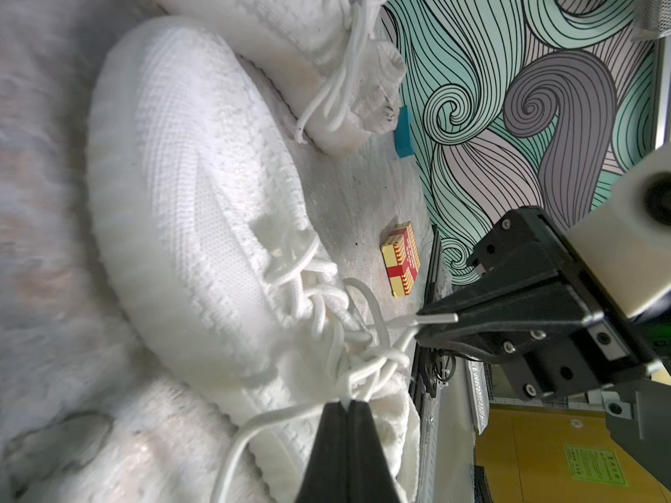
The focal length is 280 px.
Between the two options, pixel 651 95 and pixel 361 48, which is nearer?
pixel 361 48

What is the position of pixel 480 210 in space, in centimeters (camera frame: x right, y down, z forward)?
(35.9, -9.5, 68.4)

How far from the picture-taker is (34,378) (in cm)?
8.3

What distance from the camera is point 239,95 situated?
122 mm

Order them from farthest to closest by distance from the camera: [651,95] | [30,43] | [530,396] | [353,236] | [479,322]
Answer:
[651,95] > [353,236] > [530,396] > [479,322] > [30,43]

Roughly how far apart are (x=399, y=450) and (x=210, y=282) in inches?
4.83

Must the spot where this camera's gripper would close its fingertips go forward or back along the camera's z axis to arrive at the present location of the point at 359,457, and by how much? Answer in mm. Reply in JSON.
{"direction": "back", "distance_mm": 25}

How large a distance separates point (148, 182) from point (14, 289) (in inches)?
1.74

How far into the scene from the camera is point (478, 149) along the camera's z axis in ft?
2.046

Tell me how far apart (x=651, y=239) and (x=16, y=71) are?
23.7cm

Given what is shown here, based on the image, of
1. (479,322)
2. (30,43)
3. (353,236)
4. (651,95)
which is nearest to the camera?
(30,43)

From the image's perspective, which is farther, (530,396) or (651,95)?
(651,95)

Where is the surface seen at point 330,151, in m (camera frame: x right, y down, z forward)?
(-0.004, -0.079, 0.241)

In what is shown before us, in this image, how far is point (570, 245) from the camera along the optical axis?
16.0 centimetres

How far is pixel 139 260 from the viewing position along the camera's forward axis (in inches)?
3.70

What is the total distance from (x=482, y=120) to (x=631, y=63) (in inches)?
9.34

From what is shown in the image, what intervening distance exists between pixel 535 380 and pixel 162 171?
21.8cm

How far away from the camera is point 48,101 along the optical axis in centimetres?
9.5

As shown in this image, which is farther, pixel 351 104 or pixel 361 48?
pixel 351 104

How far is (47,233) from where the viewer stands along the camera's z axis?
9.0cm

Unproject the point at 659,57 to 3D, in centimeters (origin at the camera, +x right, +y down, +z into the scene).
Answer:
(53.3, -30.0, 44.9)

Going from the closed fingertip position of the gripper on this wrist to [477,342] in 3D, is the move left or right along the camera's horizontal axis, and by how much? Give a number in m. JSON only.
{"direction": "right", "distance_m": 0.086}

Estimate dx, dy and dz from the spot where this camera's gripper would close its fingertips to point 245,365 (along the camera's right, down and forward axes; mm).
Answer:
(-38, -11, 14)

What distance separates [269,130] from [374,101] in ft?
0.326

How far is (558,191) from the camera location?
60.6cm

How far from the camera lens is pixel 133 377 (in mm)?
103

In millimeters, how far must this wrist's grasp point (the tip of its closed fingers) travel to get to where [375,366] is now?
37
